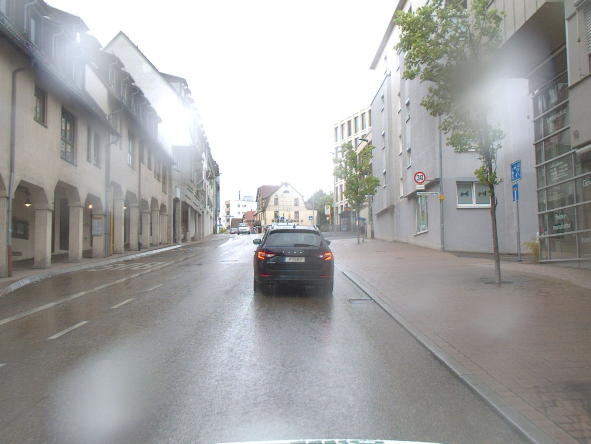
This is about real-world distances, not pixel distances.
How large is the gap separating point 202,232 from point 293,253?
50.4 metres

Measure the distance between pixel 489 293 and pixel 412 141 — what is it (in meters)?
24.0

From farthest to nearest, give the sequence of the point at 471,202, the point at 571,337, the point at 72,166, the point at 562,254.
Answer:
1. the point at 471,202
2. the point at 72,166
3. the point at 562,254
4. the point at 571,337

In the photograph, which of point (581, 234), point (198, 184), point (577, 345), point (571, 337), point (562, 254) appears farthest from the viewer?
point (198, 184)

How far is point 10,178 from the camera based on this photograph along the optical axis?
18.3 m

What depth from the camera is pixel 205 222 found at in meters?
65.1

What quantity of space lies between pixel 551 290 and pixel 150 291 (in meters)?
8.84

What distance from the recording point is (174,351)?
23.8 feet

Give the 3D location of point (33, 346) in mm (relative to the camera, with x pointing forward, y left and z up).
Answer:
(8054, 3509, -1588)

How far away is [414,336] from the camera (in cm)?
832

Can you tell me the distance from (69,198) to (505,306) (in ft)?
76.9

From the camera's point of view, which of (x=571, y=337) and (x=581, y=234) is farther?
(x=581, y=234)

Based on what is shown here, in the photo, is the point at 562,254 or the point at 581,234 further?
the point at 562,254

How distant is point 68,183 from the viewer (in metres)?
23.5

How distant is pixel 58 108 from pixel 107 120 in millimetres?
6658

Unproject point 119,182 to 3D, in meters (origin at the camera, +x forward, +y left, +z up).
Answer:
(31.50, 9.24, 1.98)

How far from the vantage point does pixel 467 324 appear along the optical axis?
8.79m

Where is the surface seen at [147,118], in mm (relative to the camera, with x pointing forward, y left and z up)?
(41876, 10339, 6867)

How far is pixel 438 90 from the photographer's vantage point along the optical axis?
13795 millimetres

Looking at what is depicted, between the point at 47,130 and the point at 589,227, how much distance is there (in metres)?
18.1

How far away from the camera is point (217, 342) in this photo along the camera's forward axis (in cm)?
776

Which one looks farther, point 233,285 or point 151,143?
point 151,143

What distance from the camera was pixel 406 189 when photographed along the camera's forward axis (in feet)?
120
